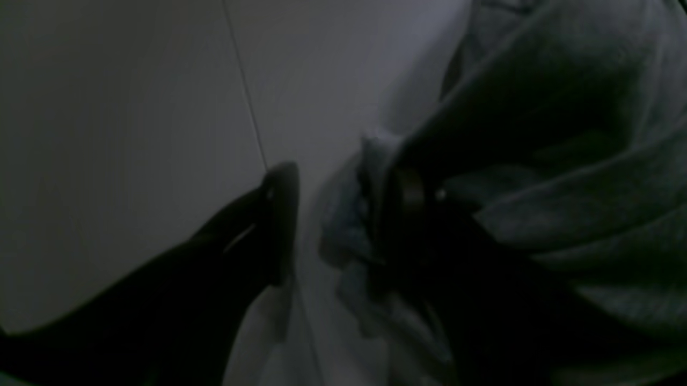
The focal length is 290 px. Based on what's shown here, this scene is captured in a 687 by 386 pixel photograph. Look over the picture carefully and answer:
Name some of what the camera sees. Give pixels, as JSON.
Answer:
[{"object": "T-shirt", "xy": [564, 160]}]

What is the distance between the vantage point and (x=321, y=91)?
14.5 centimetres

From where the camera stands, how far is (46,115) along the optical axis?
6.39 inches

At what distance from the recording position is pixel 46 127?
0.162 m

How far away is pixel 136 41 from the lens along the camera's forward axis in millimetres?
157

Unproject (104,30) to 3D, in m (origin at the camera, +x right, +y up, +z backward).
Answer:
(-0.137, 0.093, -0.160)

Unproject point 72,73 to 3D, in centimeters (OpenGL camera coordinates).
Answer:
(-15.6, 7.0, -16.2)

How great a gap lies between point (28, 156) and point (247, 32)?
145 mm

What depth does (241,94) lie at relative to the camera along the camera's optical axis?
0.487ft

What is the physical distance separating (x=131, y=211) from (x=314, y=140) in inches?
4.11

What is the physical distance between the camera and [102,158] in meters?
0.157

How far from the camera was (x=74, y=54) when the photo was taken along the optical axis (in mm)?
162

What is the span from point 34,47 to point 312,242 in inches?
7.93

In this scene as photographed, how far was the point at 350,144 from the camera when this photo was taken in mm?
143
